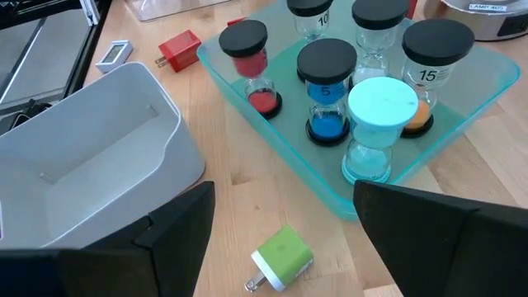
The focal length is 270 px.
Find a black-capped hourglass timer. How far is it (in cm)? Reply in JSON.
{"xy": [242, 40], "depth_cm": 24.3}
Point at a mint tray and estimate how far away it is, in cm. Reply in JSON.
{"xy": [487, 73], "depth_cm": 22.9}
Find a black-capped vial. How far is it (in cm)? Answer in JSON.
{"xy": [327, 57], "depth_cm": 21.0}
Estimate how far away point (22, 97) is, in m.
0.452
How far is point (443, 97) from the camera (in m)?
0.279
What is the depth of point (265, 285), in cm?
22.1
